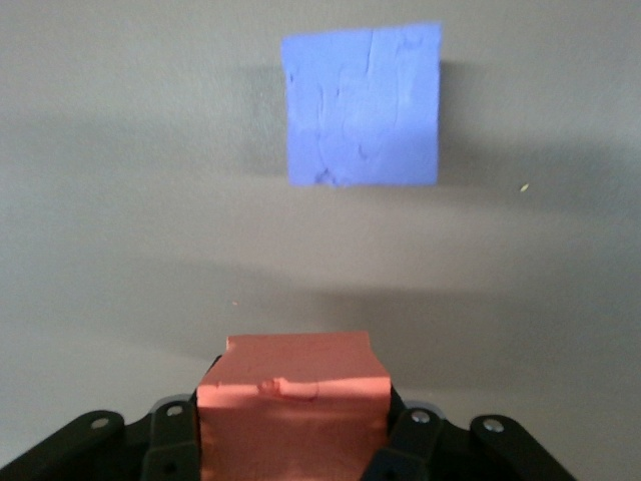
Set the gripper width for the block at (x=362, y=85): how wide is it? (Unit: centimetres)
5.9 centimetres

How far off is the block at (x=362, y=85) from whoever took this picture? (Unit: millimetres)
151 millimetres

